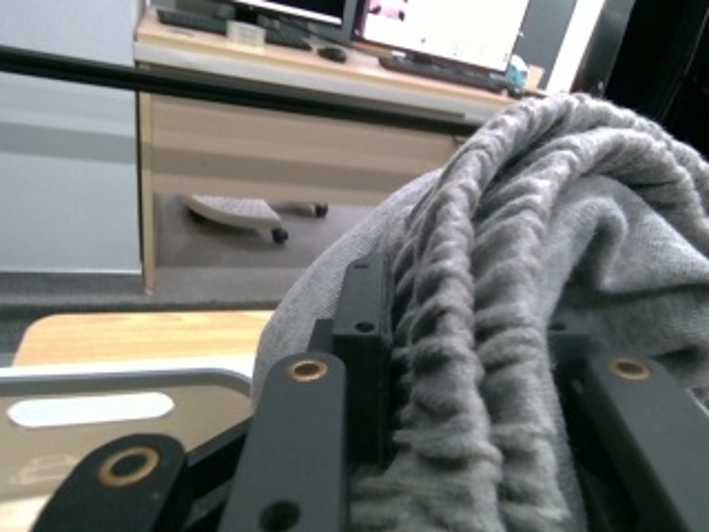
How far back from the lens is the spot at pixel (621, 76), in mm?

About 1311 mm.

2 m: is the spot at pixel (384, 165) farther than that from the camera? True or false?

false

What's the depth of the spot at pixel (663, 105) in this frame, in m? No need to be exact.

Roughly 1.29 m.

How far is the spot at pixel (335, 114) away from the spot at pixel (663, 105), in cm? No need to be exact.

Somewhere around 94 cm.

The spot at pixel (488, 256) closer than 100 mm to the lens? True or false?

true

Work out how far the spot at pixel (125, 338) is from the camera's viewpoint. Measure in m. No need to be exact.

Estimated at 0.47 m.

